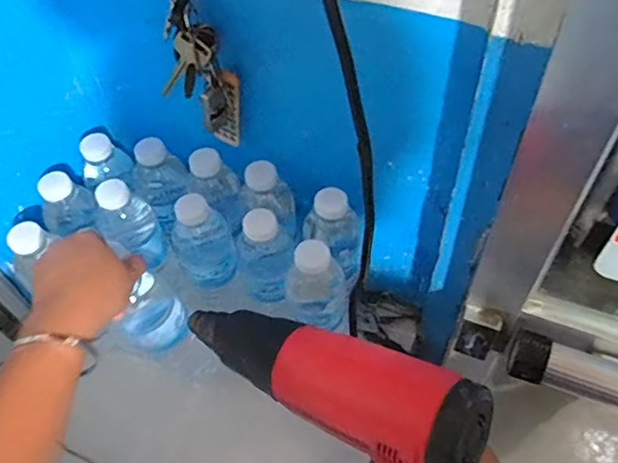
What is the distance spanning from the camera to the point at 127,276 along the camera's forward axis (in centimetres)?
43.3

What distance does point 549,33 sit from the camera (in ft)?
1.075

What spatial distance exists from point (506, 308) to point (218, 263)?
0.286 meters

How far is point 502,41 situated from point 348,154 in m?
0.209

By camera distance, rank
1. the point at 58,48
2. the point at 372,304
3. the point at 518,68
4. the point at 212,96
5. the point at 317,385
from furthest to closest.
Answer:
the point at 372,304
the point at 58,48
the point at 212,96
the point at 317,385
the point at 518,68

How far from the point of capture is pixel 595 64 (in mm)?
1083

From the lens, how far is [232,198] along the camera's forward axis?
0.581m

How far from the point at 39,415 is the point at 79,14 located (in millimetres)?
385

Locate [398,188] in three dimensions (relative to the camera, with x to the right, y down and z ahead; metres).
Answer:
(0.085, -0.041, 0.539)

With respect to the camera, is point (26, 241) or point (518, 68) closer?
point (518, 68)

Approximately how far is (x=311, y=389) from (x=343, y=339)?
0.046m

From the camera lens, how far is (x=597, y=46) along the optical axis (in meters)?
1.064

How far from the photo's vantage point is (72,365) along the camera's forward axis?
0.358m

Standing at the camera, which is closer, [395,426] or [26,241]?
[395,426]

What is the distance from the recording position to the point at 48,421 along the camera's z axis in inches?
13.21

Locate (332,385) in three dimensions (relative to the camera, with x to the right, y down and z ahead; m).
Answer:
(0.017, 0.111, 0.400)

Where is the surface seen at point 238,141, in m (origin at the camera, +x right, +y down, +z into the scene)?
(-0.070, -0.089, 0.555)

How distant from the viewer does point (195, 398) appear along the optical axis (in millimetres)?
615

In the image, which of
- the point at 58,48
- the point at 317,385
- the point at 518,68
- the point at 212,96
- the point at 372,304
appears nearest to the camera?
the point at 518,68

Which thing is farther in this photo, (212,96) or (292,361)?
(212,96)

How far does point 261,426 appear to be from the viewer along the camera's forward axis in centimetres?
61.4

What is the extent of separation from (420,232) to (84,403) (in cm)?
40.0

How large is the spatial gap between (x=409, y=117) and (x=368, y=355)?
0.199 meters
